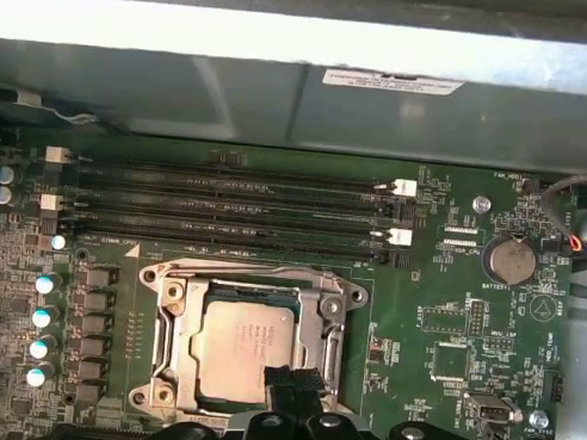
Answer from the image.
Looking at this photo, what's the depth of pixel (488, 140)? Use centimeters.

Somewhere near 16.8 cm.

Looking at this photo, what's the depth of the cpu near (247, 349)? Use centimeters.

Somewhere near 20.8 cm.

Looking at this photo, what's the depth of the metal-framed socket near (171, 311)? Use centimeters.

Somewhere near 21.2 cm.

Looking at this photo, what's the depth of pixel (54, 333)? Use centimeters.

Somewhere near 21.2 cm.

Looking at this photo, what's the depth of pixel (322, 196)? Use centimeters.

Somewhere near 21.5 cm.

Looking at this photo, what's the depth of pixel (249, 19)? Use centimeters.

Somewhere near 6.4 cm.

